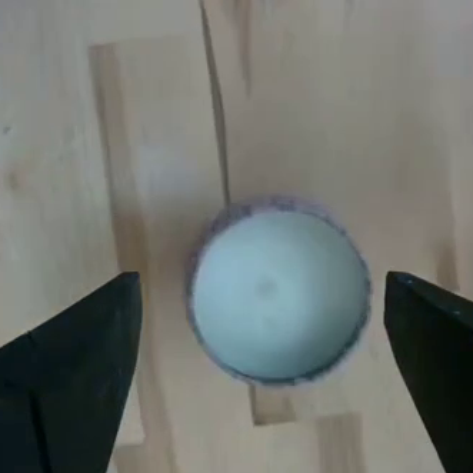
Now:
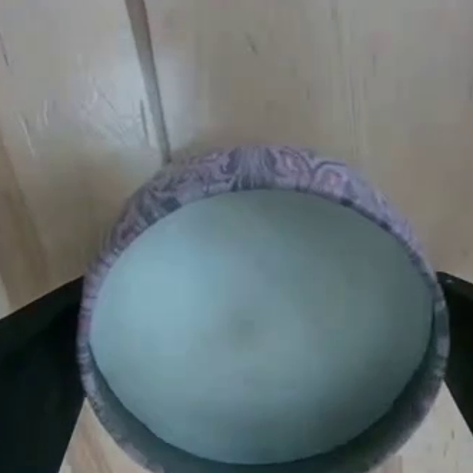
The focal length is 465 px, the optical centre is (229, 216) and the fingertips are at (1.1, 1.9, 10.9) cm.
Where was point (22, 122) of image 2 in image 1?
[148, 175]
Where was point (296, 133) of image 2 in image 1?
[296, 188]
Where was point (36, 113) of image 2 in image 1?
[156, 169]
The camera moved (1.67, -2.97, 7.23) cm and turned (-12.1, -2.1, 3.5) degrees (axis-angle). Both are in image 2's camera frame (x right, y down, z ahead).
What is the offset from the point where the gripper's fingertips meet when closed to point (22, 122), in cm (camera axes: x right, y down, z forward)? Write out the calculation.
Match in image 1: (148, 175)
Lens distortion: small
Corrected for the turn = (148, 175) rotated by (12.1, 2.1, -3.5) degrees = (157, 78)
Disparity in x = 157 - 22 = 135 px
Pixels from centre = 157 - 229 = -72 px
Depth = (focal length * move right - pixels from centre * move ahead) / disparity = (465 * 1.67 - (-72) * 7.23) / 135 = (776.55 - (-520.56)) / 135 = 1297.11 / 135 = 9.6 cm
Right of the camera = (x - centre x) * depth / focal length = (22 - 229) * 9.6 / 465 = -4.3 cm
Down from the camera = (y - centre y) * depth / focal length = (122 - 216) * 9.6 / 465 = -1.9 cm
Offset = (right, down, depth) - fingertips = (-4.3, -1.9, 9.6) - (1.1, 1.9, 10.9) = (-5.4, -3.8, -1.3) cm
Is that point where the fingertips would close? no
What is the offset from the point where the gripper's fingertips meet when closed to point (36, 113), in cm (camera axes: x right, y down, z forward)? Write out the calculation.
Match in image 1: (156, 169)
Lens distortion: small
Corrected for the turn = (156, 169) rotated by (12.1, 2.1, -3.5) degrees = (165, 71)
Disparity in x = 165 - 36 = 129 px
Pixels from centre = 165 - 229 = -64 px
Depth = (focal length * move right - pixels from centre * move ahead) / disparity = (465 * 1.67 - (-64) * 7.23) / 129 = (776.55 - (-462.72)) / 129 = 1239.27 / 129 = 9.6 cm
Right of the camera = (x - centre x) * depth / focal length = (36 - 229) * 9.6 / 465 = -4.0 cm
Down from the camera = (y - centre y) * depth / focal length = (113 - 216) * 9.6 / 465 = -2.1 cm
Offset = (right, down, depth) - fingertips = (-4.0, -2.1, 9.6) - (1.1, 1.9, 10.9) = (-5.1, -4.0, -1.3) cm
Is that point where the fingertips would close? no
